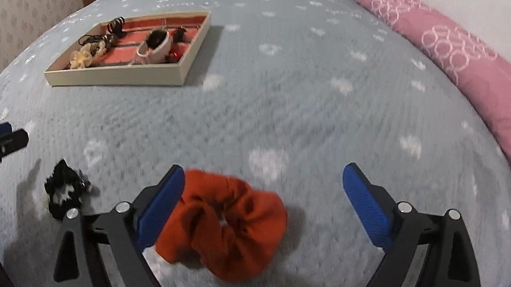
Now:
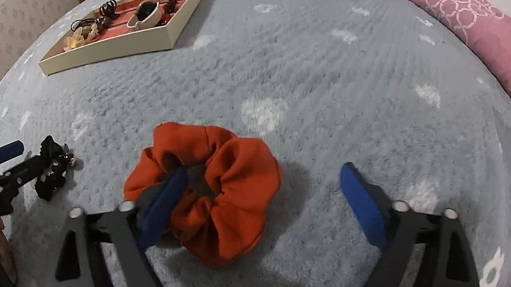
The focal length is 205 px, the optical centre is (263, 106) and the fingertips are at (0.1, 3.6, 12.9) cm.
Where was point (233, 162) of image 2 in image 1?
[254, 209]
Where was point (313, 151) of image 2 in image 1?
[308, 198]
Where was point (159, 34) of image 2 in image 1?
[171, 72]
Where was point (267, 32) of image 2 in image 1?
[271, 78]
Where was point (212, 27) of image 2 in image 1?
[220, 67]
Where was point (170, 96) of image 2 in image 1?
[184, 137]
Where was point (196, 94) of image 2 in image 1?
[208, 139]
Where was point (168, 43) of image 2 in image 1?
[179, 81]
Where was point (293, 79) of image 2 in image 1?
[293, 131]
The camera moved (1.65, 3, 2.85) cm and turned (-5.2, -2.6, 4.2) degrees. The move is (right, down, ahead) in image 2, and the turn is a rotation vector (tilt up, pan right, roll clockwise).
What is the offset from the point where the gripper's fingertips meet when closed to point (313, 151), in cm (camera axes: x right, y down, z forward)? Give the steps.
Match in image 1: (308, 198)
Lens distortion: too large to triangulate
Estimated depth ~ 13.7 cm
Right of the camera ~ 3.5 cm
Down from the camera ~ 3.1 cm
From the fingertips = (right, down, depth) - fingertips = (3.5, 3.1, 13.7) - (0.1, 3.6, 12.9) = (3.4, -0.5, 0.8) cm
Is that point where the fingertips would close? maybe
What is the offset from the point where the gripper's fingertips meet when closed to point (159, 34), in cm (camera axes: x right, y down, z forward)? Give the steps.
Match in image 1: (171, 72)
Lens distortion: too large to triangulate
Estimated depth ~ 22.1 cm
Right of the camera ~ -13.0 cm
Down from the camera ~ -9.1 cm
From the fingertips = (right, down, depth) - fingertips = (-13.0, -9.1, 22.1) - (0.1, 3.6, 12.9) = (-13.1, -12.7, 9.2) cm
Is that point where the fingertips would close? no
